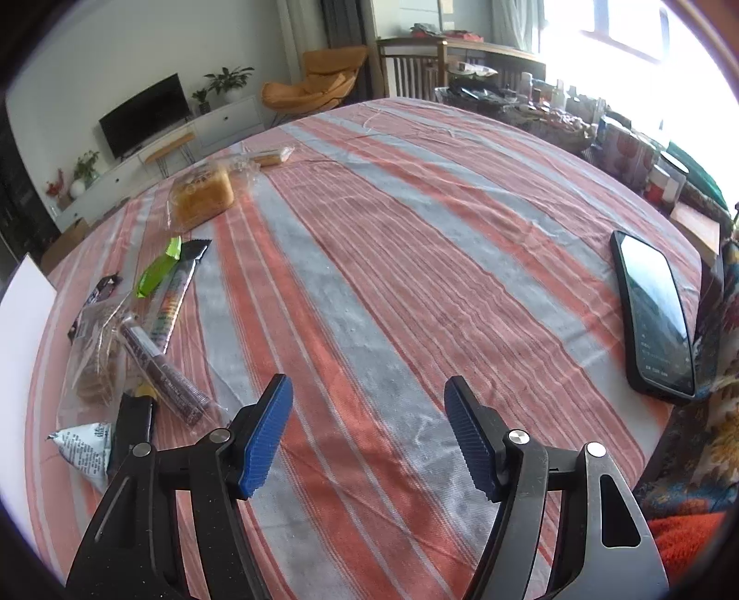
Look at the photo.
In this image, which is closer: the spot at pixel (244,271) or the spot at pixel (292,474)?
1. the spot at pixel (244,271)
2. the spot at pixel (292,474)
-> 2
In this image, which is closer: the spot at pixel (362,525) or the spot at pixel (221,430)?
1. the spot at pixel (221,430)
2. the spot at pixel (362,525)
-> 1
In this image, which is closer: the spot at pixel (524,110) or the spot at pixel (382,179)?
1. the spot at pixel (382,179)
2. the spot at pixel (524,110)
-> 1
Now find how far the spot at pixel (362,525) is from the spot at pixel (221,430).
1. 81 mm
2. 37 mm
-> 1
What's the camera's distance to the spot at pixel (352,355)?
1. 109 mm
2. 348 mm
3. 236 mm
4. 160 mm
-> 4
